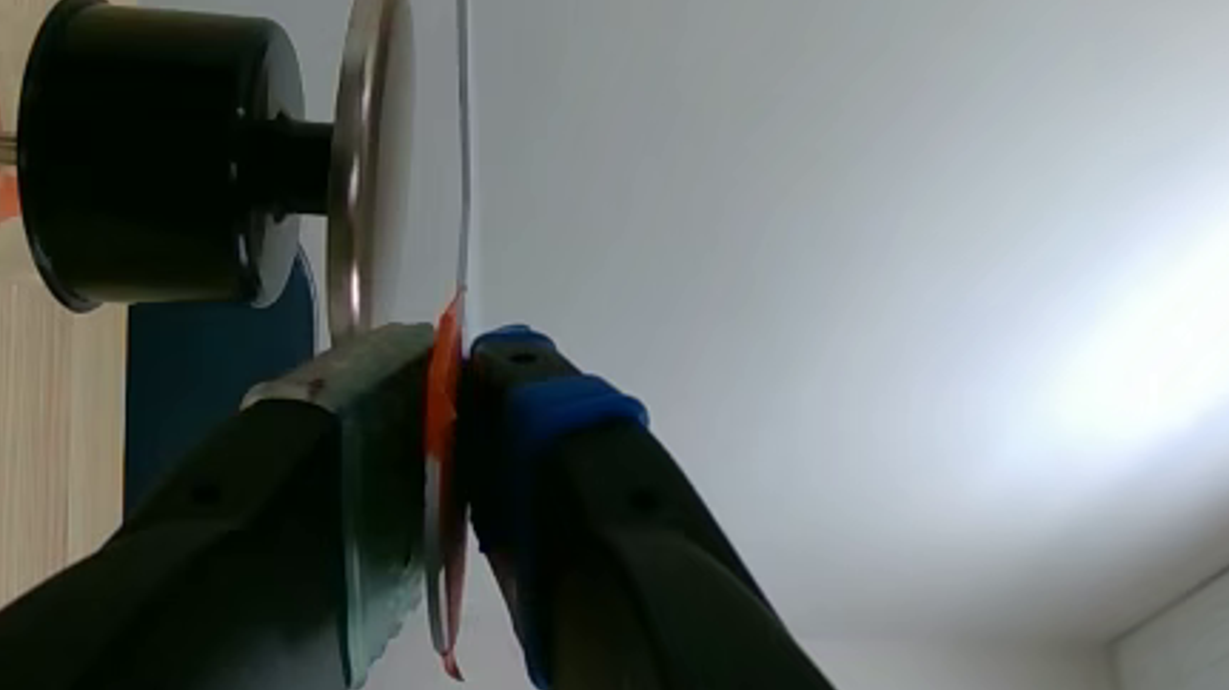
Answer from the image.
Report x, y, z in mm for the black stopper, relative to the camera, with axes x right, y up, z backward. (-44, 20, -124)
